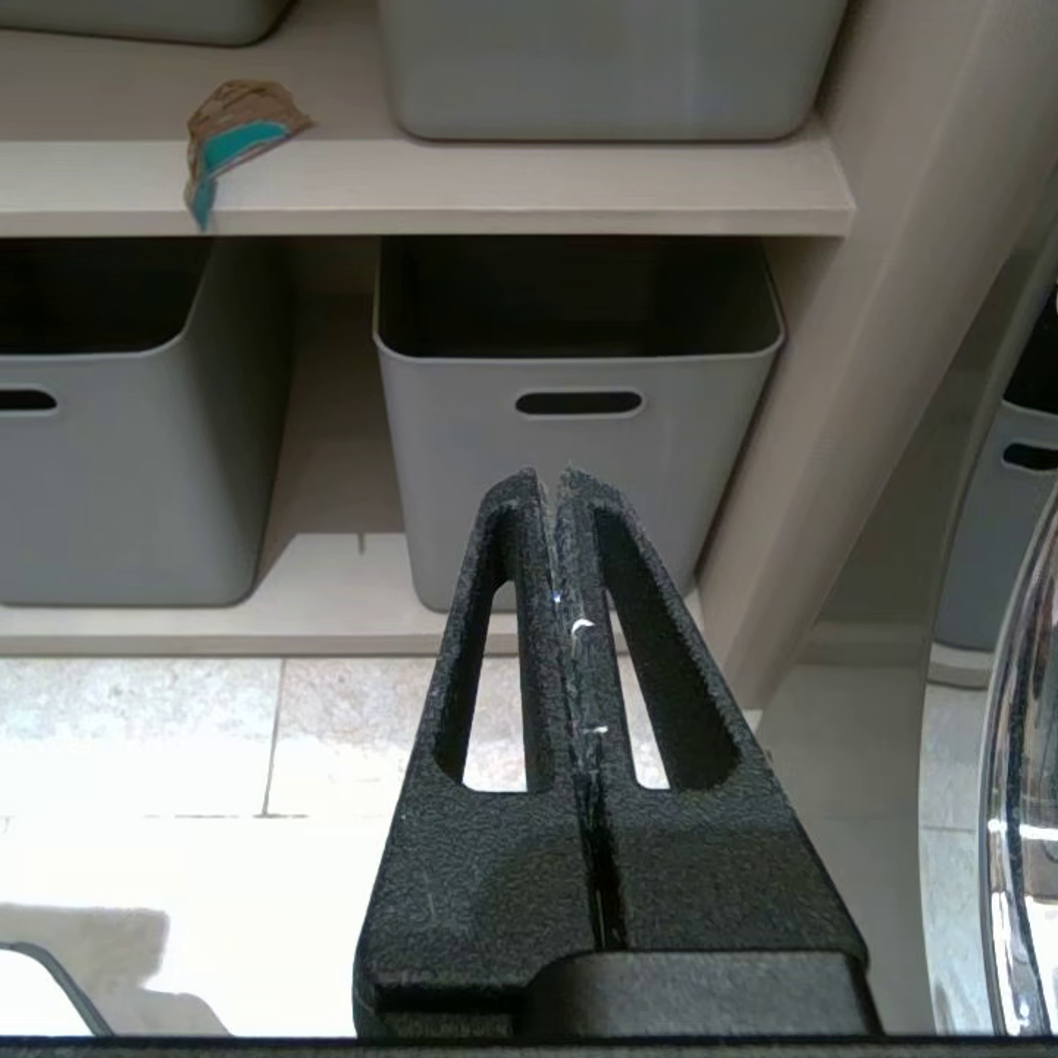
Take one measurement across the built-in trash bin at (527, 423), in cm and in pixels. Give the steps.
Real size ≈ 23.3 cm
Edge pixels: (391, 423), (747, 423)
Apparent size = 747 − 391 = 356 px
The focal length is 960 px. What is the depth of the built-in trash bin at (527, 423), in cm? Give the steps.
Distance from the camera = focal length × real size ÷ apparent size = 960 × 23.3 ÷ 356 = 62.8 cm
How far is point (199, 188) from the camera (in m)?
0.476
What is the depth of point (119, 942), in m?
0.688
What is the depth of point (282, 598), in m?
0.834
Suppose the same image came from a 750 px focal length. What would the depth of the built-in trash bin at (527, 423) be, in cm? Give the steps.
Distance from the camera = focal length × real size ÷ apparent size = 750 × 23.3 ÷ 356 = 49.1 cm
